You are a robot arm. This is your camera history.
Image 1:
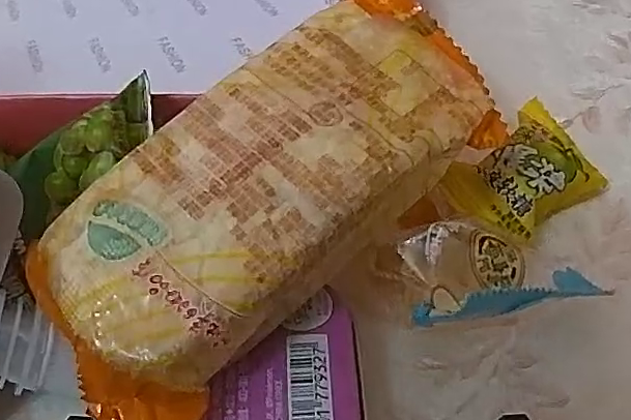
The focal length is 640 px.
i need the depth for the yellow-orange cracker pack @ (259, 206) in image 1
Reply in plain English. I'd estimate 10 cm.
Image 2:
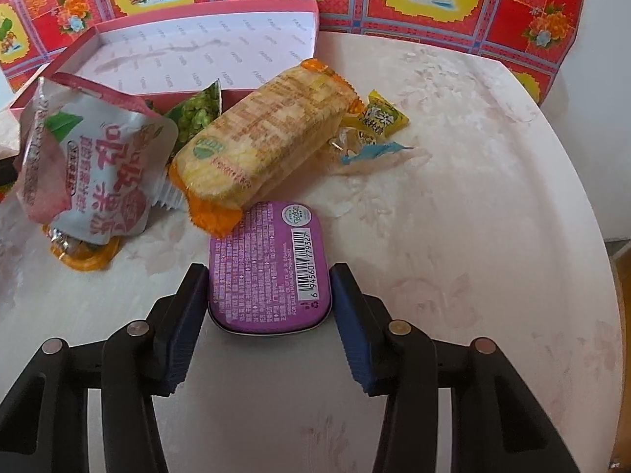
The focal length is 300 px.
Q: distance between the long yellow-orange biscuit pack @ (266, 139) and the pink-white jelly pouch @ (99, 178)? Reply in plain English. Roughly 8 cm.
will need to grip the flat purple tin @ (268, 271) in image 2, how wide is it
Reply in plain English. Roughly 5 cm.
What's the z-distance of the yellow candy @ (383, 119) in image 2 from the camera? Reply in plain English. Looks like 18 cm.
